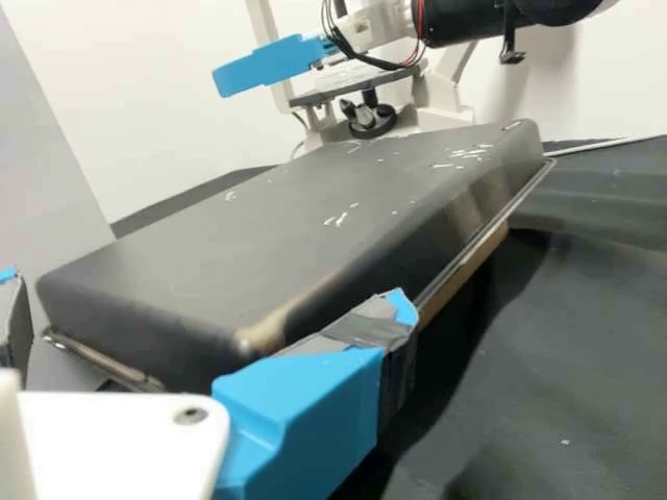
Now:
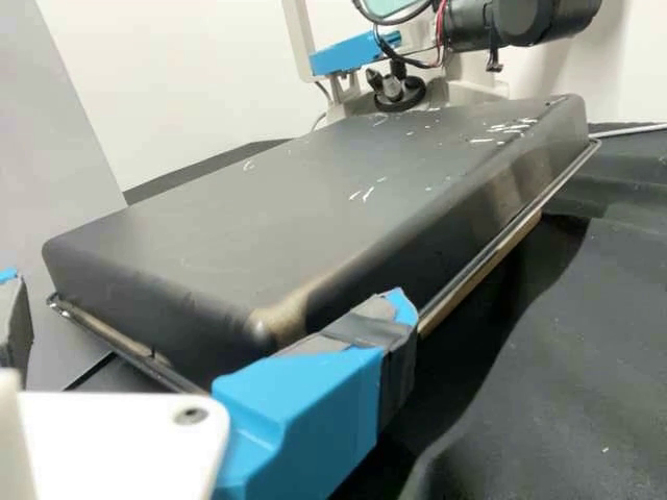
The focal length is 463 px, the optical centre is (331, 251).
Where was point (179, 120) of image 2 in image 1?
[161, 152]
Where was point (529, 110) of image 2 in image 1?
[489, 135]
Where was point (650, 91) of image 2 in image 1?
[605, 109]
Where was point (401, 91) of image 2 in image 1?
[374, 119]
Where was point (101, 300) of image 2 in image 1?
[94, 330]
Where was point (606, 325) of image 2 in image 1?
[566, 329]
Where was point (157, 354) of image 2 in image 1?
[151, 378]
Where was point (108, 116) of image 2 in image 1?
[91, 151]
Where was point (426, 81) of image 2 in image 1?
[397, 109]
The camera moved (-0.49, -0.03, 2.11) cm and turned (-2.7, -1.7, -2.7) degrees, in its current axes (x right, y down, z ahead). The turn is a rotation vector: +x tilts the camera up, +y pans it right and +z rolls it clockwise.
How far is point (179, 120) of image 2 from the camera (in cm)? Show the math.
In image 1: (161, 152)
Lens distortion: small
Without the rotation = (161, 152) rotated by (2.7, 1.7, 2.7) degrees = (180, 122)
Disparity in y = 122 - 120 = 2 px, too small to triangulate
Depth by eye ≈ 102.8 cm
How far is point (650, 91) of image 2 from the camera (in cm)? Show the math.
In image 1: (605, 109)
Lens distortion: small
Without the rotation = (605, 109) rotated by (2.7, 1.7, 2.7) degrees = (635, 96)
Disparity in x = 635 - 650 = -15 px
Pixels from centre = 635 - 331 = 304 px
Depth = (focal length · move right - pixels from centre · move ahead) / disparity = (463 · (-0.49) - 304 · 2.11) / (-15) = (-226.87 - 641.44) / (-15) = -868.31 / (-15) = 57.9 cm
